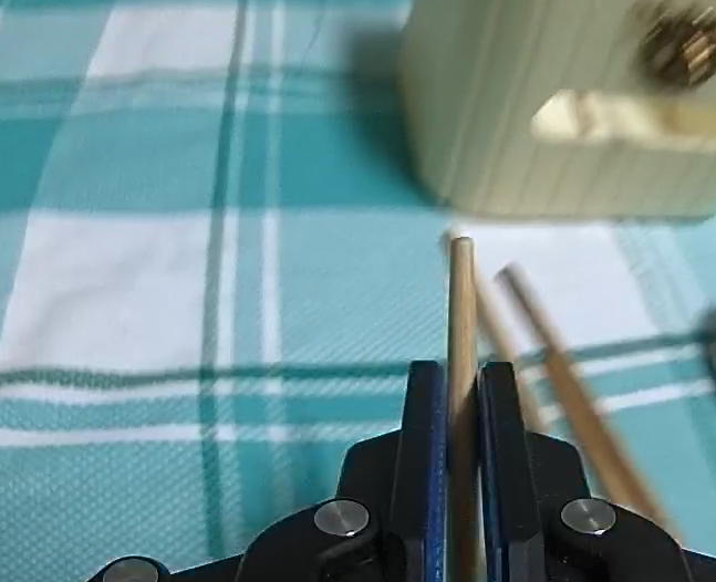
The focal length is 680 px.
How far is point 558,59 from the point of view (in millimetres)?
222

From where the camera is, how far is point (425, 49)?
285 mm

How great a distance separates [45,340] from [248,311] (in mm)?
75

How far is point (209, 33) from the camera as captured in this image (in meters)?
0.351

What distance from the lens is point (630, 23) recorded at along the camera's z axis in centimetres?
20.8

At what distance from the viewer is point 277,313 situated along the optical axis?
0.244 m

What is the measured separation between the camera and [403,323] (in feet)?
0.812

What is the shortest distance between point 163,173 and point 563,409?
18.7cm

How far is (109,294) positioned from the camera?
240 millimetres

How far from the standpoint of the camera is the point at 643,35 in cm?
21.3

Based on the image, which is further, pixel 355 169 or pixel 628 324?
pixel 355 169

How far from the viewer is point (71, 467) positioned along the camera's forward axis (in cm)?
19.6

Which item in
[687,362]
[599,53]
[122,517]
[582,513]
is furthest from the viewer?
[687,362]

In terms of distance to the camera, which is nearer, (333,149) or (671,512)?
(671,512)

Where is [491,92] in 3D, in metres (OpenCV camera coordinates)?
(0.048, -0.072, 0.237)

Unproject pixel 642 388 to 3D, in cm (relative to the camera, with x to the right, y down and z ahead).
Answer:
(10.4, 3.8, 23.7)

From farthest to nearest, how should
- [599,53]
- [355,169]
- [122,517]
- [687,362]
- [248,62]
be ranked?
[248,62] → [355,169] → [687,362] → [599,53] → [122,517]

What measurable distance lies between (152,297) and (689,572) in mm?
212

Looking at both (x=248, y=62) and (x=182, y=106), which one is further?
(x=248, y=62)

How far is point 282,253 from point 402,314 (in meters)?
0.052

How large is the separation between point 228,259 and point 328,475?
93 mm

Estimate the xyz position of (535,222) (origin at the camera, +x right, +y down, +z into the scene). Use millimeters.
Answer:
(76, -29, 287)

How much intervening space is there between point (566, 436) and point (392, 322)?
0.242 ft
